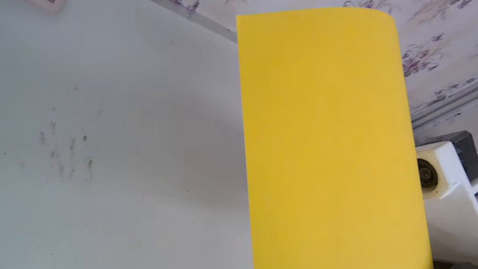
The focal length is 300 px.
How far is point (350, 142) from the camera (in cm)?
17.1
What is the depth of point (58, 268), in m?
0.274
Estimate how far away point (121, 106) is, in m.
0.363
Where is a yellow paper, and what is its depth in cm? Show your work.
Position in the image: (339, 225)
Opposite edges: (252, 236), (426, 223)
Size in pixels = √((426 - 252)² + (236 - 223)²) = 174 px
Actual size ≈ 9.9 cm
Distance = focal length × actual size / size in pixels = 300 × 9.9 / 174 = 17.1 cm
